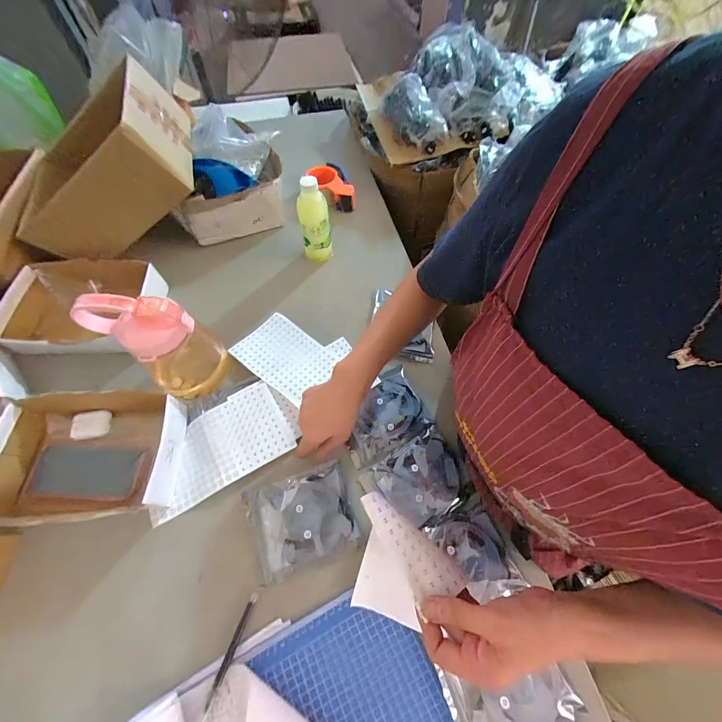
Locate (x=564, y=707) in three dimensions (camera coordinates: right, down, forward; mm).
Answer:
(238, 405, 368)

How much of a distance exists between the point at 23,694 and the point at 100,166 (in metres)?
0.74

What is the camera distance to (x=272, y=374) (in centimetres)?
55.8

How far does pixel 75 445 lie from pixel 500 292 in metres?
0.65

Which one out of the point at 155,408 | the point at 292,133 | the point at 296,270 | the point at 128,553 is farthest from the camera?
the point at 292,133

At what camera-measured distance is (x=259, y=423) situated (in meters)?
0.52

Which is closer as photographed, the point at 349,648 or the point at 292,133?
the point at 349,648

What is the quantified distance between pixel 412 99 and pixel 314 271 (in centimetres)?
48.4

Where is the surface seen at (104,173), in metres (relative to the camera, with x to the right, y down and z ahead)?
(-0.442, -0.324, 0.543)

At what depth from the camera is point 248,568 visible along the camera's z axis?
0.43 m

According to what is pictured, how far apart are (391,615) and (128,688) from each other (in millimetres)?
324

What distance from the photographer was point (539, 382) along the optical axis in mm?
234

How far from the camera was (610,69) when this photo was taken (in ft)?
2.96

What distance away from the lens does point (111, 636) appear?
15.54 inches

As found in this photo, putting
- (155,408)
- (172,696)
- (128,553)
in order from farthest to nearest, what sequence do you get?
(155,408) → (128,553) → (172,696)

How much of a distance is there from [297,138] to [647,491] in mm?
1256

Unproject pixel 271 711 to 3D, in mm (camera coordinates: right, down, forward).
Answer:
(-97, 381, 342)

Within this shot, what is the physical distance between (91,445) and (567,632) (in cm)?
65.9

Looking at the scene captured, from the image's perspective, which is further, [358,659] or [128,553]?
[128,553]

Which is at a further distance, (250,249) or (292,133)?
(292,133)

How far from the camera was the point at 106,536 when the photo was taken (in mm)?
430

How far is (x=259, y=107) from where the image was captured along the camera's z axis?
1252 mm

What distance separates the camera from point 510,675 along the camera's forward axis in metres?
0.26
